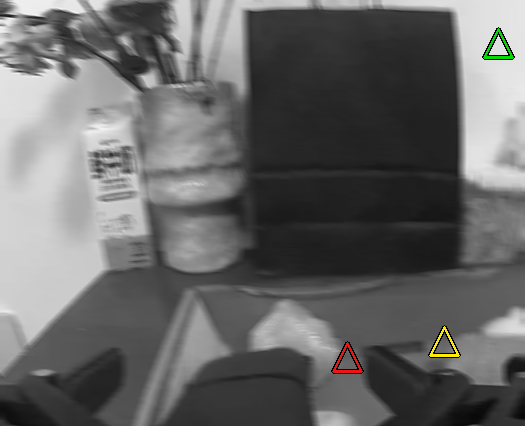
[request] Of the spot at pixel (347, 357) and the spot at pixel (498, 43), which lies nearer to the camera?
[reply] the spot at pixel (347, 357)
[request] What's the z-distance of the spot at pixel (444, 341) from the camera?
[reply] about 11.4 inches
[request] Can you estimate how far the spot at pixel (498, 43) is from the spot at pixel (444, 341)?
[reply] about 18.1 inches
